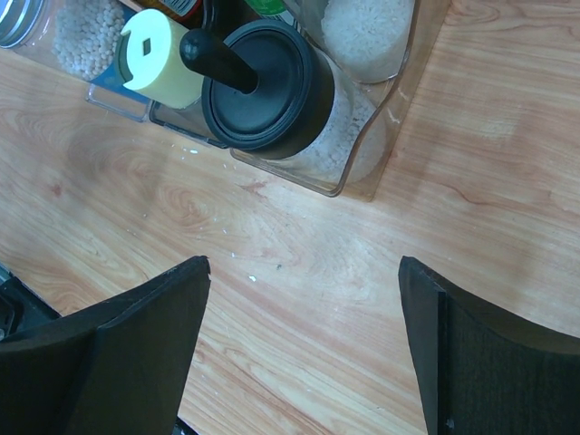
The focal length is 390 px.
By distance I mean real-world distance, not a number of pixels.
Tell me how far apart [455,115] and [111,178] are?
325 millimetres

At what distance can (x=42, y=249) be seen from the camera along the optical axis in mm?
449

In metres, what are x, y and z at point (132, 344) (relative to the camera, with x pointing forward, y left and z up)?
(0.092, 0.036, -0.029)

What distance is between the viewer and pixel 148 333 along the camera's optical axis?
10.0 centimetres

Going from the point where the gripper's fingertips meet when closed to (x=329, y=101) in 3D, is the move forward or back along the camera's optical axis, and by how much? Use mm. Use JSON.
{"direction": "forward", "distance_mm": 32}

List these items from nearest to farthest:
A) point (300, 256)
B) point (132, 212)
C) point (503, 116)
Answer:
1. point (503, 116)
2. point (300, 256)
3. point (132, 212)

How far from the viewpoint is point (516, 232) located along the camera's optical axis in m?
0.217

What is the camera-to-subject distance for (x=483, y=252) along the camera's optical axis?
225 millimetres

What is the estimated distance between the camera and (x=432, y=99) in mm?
247

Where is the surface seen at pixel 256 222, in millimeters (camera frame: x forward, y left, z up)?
(309, 26, -4)

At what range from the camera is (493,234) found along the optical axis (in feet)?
0.732

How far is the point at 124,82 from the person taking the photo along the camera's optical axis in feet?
0.750

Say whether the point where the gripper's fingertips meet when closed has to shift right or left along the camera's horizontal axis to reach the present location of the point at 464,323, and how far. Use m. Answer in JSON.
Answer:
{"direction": "right", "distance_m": 0.032}

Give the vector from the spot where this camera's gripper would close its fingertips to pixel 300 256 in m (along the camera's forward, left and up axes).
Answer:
(0.137, -0.003, -0.010)

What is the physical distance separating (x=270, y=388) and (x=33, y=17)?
0.276 m

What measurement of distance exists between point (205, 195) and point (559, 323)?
26.9 cm

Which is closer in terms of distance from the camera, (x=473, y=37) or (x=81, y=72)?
(x=473, y=37)

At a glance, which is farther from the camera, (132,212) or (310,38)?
(132,212)

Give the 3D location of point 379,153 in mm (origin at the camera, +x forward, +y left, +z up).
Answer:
(250, -58, 42)

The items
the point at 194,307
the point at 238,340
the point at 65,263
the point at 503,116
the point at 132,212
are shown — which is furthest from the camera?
the point at 65,263

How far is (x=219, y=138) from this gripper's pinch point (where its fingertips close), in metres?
0.079

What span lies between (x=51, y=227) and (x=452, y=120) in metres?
0.423

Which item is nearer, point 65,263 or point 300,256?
point 300,256

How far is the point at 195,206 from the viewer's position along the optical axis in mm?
341

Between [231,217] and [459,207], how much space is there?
0.175m

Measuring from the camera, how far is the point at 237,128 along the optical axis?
18.1 cm

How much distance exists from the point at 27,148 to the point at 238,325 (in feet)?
1.186
